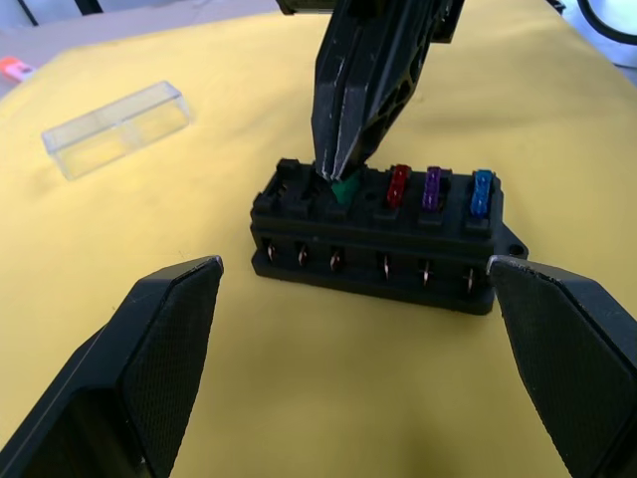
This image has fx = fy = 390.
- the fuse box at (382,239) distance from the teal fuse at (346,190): 0.023m.
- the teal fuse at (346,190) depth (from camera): 0.146m.
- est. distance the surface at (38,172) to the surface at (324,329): 0.247m.
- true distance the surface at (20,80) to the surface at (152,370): 0.579m.
